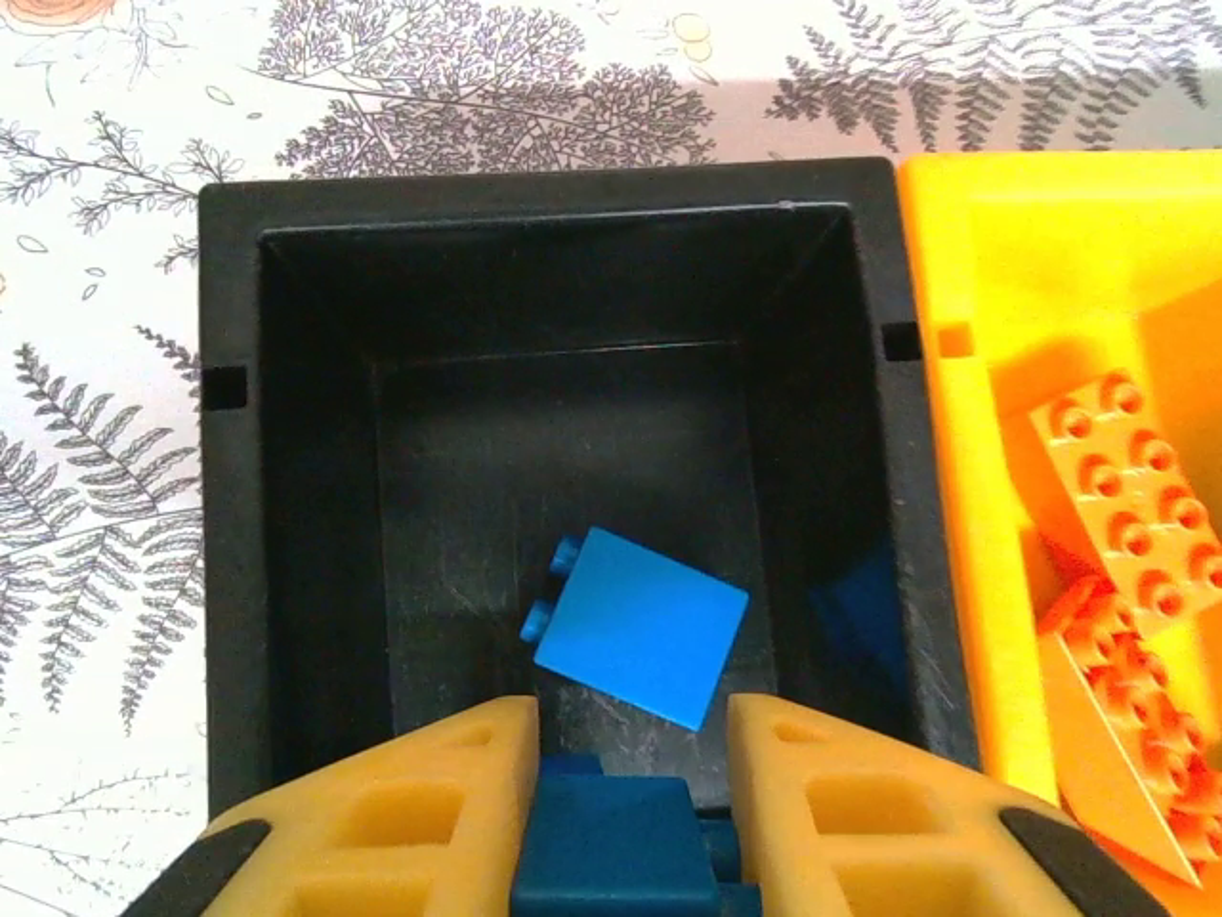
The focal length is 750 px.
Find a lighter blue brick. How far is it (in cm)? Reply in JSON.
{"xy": [638, 625], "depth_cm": 16.0}
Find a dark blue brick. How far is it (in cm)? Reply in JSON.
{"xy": [611, 839], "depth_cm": 7.3}
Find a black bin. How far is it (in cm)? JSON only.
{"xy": [230, 476], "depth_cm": 11.5}
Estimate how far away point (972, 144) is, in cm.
22.3
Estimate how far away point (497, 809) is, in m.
0.067
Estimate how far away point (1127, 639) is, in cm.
17.9
